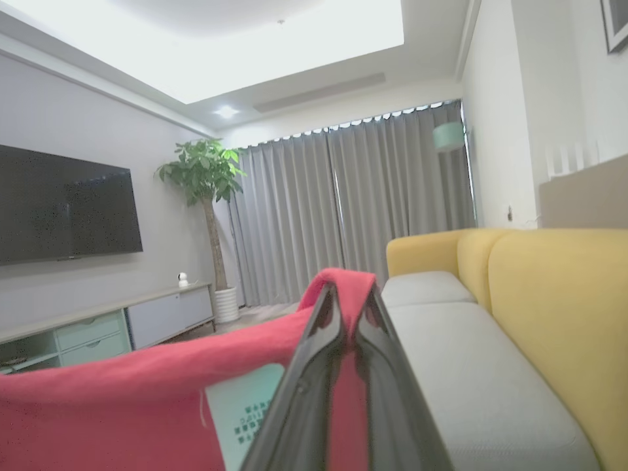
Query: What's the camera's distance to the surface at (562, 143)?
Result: Roughly 5 ft.
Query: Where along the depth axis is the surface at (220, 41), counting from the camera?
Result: Roughly 9 ft.
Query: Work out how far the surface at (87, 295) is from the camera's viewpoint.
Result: Roughly 8 ft.
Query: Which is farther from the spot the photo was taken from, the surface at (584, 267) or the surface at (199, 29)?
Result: The surface at (199, 29).
